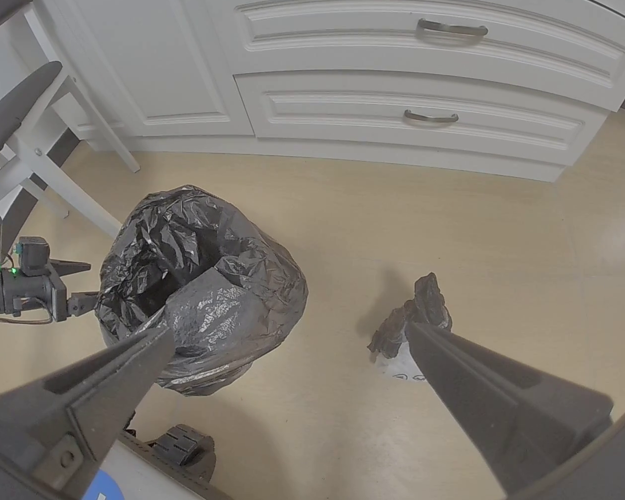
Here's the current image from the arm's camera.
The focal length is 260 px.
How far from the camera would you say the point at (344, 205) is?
0.581 metres
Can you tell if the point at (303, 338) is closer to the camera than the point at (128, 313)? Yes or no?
No
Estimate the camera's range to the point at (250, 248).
0.283 metres
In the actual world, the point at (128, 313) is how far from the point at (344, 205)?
0.465 metres
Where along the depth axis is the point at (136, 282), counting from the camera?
0.319 metres
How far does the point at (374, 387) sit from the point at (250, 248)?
0.327 metres
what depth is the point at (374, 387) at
0.426 metres
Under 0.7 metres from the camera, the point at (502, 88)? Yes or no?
Yes
